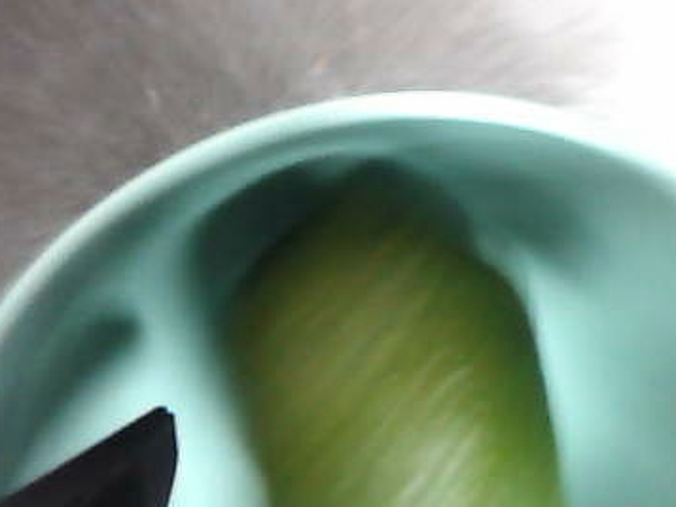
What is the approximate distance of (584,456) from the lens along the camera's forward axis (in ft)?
0.58

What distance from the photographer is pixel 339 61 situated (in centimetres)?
15.4

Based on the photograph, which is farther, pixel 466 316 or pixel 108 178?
pixel 108 178

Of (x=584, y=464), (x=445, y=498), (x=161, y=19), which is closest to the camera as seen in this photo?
(x=445, y=498)

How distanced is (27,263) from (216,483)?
5.2 cm

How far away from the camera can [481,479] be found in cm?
12.5

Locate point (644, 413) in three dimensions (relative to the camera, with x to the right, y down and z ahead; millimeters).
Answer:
(64, 34, 175)

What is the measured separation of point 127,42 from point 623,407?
0.12 metres

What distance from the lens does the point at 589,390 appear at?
17.3cm

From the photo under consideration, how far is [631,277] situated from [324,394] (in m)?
0.08

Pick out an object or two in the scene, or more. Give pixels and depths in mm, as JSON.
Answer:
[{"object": "avocado", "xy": [400, 436], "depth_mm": 122}]

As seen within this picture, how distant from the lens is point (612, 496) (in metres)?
0.18

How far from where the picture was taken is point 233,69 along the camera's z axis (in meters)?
0.15

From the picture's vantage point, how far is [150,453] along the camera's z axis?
11.7 centimetres

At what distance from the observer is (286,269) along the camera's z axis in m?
0.13

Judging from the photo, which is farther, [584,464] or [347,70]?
[584,464]

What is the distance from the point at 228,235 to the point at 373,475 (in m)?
0.05

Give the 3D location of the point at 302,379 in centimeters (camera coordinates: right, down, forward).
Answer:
(-0.5, 1.8, 12.6)
